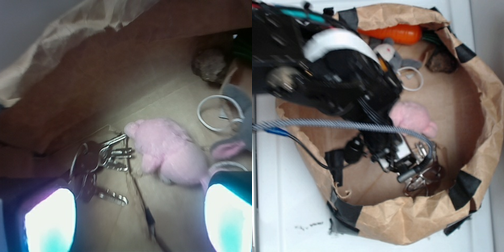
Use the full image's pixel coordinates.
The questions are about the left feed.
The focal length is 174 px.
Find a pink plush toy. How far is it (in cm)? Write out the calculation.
Pixel: (168, 152)
Opposite edges: (153, 119), (185, 185)
Size in pixels = sqrt((185 - 153)^2 + (185 - 119)^2) = 73 px
True size: about 5.6 cm
Depth = focal length * true size / size in pixels = 174 * 5.6 / 73 = 13.3 cm
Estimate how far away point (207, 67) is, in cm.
14.9
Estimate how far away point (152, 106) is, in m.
0.183
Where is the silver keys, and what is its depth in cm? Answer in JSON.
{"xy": [100, 163], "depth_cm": 17.1}
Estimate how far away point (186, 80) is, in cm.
17.9
